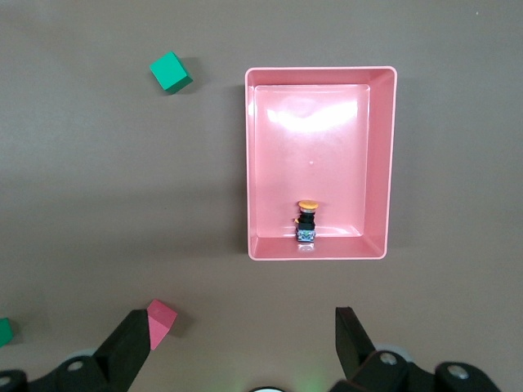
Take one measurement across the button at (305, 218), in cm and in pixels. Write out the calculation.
Physical span ≈ 8.1 cm
Endpoints: (304, 242), (307, 201)
Apparent span = sqrt((307 - 304)^2 + (242 - 201)^2) = 41 px
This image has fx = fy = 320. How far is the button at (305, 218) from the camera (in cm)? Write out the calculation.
Distance from the camera = focal length * physical span / apparent span = 320 * 8.1 / 41 = 63.2 cm
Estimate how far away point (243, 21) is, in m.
0.57
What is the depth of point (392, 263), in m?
0.65
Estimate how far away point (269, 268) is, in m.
0.66
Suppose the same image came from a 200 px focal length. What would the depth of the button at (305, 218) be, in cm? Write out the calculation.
Distance from the camera = focal length * physical span / apparent span = 200 * 8.1 / 41 = 39.5 cm
